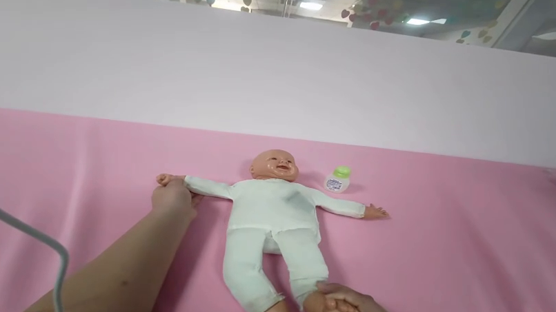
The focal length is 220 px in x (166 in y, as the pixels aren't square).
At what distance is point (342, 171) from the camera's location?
54.3 centimetres

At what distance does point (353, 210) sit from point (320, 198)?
0.077m

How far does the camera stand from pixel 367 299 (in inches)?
9.00

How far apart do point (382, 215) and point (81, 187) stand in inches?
26.84

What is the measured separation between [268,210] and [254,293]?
16.3cm

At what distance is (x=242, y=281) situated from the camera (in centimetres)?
27.6

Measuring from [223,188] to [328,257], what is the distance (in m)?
0.271

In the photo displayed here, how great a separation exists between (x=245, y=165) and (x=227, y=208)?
21.1 cm

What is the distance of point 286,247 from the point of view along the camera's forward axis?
32.6 centimetres

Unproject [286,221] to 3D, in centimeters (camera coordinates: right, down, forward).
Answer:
(1.5, 15.2, 37.2)

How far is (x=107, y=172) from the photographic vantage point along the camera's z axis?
537mm

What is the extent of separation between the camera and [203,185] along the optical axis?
1.493ft

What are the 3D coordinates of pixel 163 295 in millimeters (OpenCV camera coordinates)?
(-156, 254, 277)

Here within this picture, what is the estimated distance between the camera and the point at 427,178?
0.788 meters

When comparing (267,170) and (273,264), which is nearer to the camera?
(273,264)

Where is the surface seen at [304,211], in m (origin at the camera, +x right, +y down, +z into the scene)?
(0.049, 0.139, 0.401)

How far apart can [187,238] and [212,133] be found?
0.485 metres

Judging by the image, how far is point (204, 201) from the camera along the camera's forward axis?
0.455 m

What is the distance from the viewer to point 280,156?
0.517 metres

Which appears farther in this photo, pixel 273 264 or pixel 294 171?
pixel 294 171
